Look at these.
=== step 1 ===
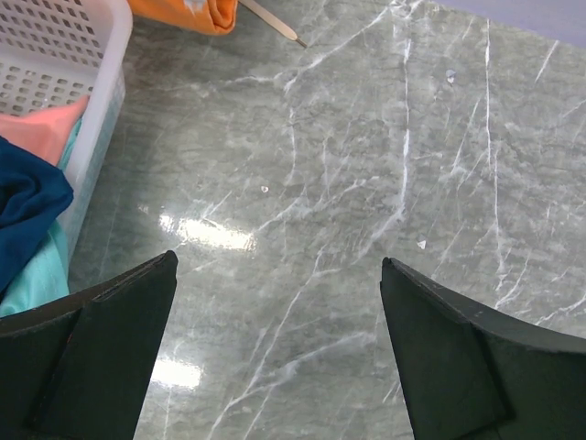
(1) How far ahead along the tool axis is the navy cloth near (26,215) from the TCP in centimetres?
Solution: Approx. 6.3 centimeters
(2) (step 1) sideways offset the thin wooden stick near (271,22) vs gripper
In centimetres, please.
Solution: 2.1 centimeters to the left
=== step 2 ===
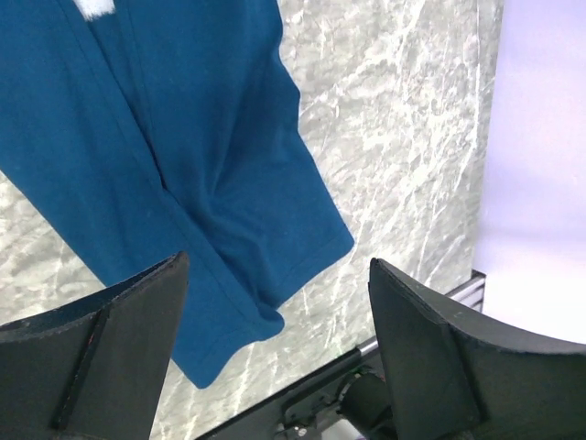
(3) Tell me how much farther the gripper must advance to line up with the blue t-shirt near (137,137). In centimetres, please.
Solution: Approx. 10.9 centimeters
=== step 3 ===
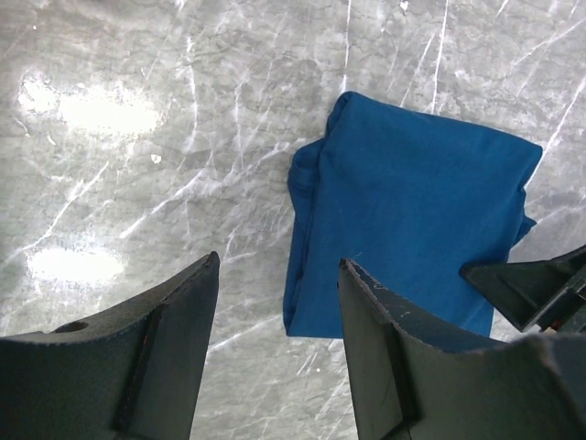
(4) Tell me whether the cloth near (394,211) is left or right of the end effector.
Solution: Right
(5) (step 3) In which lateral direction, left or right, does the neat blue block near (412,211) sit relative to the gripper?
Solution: Right
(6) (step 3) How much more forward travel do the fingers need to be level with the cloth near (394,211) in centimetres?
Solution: Approx. 13.3 centimeters
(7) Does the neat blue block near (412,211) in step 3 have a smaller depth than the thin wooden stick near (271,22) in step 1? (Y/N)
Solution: Y
